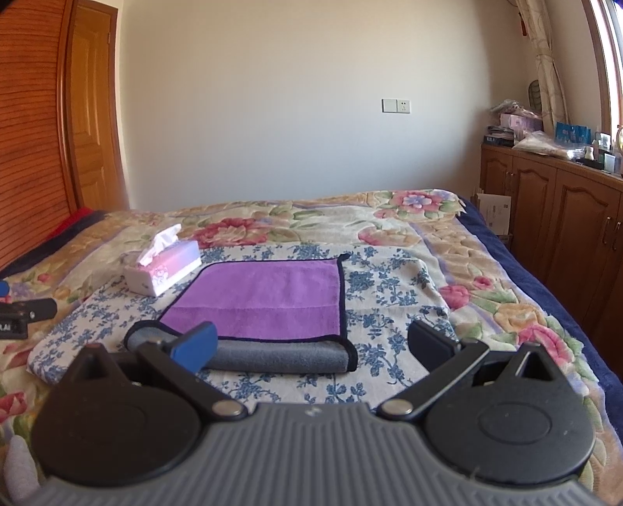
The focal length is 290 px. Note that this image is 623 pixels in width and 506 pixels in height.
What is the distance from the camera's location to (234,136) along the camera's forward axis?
5.540ft

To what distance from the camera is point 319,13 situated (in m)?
1.317

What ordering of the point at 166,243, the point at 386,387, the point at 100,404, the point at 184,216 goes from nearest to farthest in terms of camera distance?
the point at 100,404 < the point at 386,387 < the point at 166,243 < the point at 184,216

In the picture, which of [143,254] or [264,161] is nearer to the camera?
[143,254]

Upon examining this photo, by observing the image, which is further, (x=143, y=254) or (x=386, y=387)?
(x=143, y=254)

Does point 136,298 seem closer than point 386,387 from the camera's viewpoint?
No

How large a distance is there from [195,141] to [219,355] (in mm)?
1780

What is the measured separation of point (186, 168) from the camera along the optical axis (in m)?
1.790

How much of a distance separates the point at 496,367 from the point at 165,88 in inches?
85.49

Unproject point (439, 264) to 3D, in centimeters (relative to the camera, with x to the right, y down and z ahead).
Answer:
(27.1, 2.1, 58.1)

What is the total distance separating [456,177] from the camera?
5.505 ft

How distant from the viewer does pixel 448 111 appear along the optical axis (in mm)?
1508

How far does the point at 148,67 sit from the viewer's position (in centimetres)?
146.8

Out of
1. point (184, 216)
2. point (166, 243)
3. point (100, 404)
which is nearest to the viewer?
point (100, 404)

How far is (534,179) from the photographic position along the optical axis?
1048mm

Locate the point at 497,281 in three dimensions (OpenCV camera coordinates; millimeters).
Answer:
(383, 56, 510)

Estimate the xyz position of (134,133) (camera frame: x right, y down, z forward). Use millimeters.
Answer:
(-1314, -896, 1681)

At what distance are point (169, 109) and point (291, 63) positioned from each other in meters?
0.878

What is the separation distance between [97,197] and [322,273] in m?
1.820

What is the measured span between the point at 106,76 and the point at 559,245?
2879 mm

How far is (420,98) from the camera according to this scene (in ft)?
4.921

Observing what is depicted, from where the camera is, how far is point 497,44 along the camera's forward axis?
124.0 cm

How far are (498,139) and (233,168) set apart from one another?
1688 millimetres
